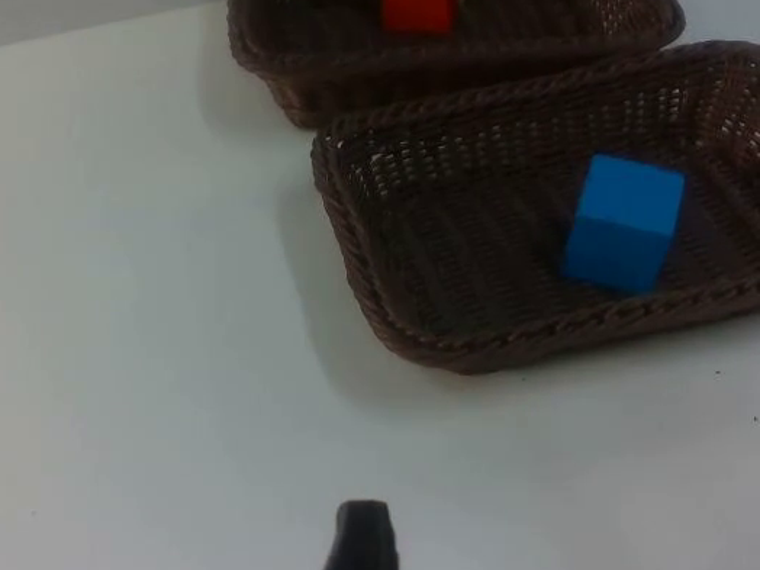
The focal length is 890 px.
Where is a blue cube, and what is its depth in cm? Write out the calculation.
Position in the image: (622, 234)
Endpoints: (608, 286), (640, 164)
Apparent size = sqrt((640 - 608)^2 + (286 - 164)^2) = 126 px
Real size: about 6.8 cm
Depth = focal length * real size / apparent size = 890 * 6.8 / 126 = 48.0 cm
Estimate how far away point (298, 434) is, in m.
0.467
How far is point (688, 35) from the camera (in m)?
0.670
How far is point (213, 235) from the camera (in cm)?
56.6
